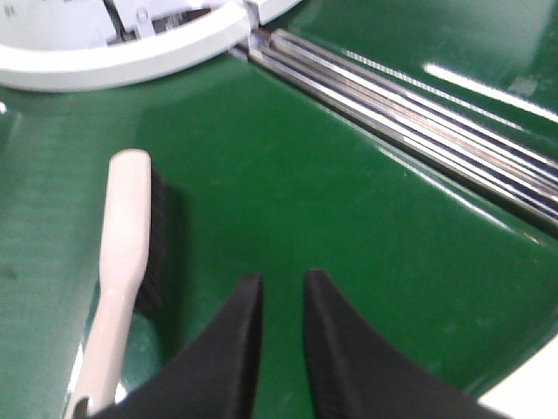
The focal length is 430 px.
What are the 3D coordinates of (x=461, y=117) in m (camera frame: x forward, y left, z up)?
(0.473, -0.199, 0.083)

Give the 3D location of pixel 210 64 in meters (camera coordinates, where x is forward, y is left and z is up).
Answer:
(0.581, 0.092, 0.174)

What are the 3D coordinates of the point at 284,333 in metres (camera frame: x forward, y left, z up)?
(0.342, -0.004, -0.110)

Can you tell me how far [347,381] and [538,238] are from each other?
36.4 centimetres

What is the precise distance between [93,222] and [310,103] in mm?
272

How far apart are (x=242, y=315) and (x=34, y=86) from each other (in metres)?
0.59

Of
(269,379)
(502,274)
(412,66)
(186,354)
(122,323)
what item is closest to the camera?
(186,354)

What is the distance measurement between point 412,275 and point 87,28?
2.969 ft

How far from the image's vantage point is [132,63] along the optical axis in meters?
0.54

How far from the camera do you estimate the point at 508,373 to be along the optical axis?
0.992 ft

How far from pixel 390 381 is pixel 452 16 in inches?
25.10

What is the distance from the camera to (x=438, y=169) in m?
0.43

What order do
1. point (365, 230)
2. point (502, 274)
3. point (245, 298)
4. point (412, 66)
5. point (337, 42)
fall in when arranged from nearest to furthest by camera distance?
1. point (245, 298)
2. point (502, 274)
3. point (365, 230)
4. point (412, 66)
5. point (337, 42)

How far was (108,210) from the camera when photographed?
365 mm

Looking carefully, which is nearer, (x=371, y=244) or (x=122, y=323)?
(x=122, y=323)

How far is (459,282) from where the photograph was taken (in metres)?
0.35

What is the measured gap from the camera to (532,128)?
45.4 centimetres

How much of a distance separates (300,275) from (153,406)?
1.017 feet

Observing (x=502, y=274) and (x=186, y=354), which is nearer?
(x=186, y=354)

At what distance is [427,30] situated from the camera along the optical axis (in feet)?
1.92

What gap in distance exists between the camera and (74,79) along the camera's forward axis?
55.2cm

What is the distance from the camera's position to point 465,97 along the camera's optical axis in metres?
0.49

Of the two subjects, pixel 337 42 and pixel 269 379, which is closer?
pixel 269 379
